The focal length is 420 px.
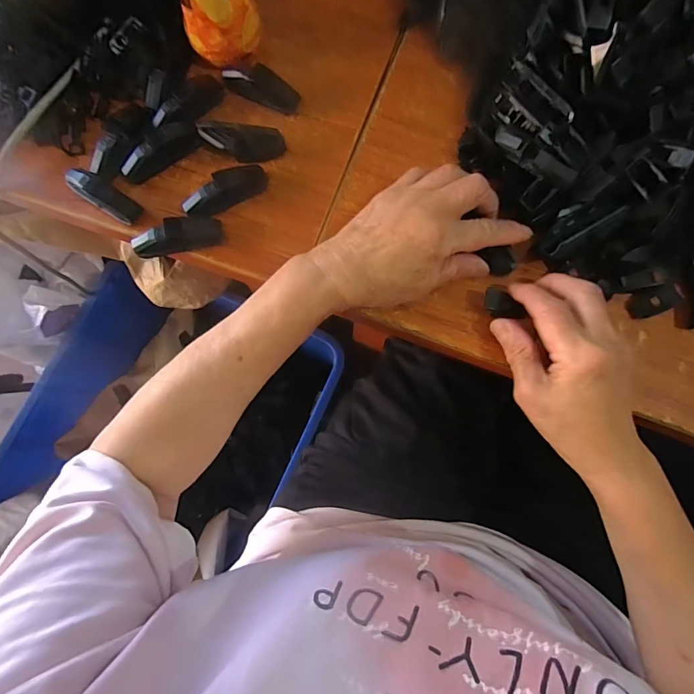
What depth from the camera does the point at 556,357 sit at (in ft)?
0.940

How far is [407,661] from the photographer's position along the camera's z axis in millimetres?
223

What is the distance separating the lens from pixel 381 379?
0.434 metres

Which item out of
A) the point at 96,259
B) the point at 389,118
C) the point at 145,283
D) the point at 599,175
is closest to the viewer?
the point at 599,175

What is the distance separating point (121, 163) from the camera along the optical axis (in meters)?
0.374

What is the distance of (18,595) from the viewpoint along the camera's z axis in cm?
20.3

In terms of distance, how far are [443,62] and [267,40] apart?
0.168m

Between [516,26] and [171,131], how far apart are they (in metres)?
0.305

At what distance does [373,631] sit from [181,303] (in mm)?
465

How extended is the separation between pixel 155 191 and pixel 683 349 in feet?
1.523

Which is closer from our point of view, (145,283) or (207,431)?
(207,431)

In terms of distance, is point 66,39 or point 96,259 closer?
point 66,39

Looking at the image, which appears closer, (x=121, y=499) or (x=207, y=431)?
(x=121, y=499)

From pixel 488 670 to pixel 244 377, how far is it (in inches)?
9.00

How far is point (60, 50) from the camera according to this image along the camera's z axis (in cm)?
39.0

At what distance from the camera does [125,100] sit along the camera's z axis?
394 millimetres

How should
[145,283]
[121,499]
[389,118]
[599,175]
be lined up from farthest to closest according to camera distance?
[145,283] > [389,118] > [599,175] > [121,499]

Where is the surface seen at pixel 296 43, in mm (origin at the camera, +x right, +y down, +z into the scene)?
(-48, -290, 408)

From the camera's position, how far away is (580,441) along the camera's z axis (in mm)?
284

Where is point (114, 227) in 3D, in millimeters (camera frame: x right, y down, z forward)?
(-205, -105, 375)

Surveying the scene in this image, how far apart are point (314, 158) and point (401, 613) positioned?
35.4cm

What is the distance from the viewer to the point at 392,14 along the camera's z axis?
0.405 m

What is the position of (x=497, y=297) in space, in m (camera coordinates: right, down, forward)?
(0.122, -0.040, 0.342)
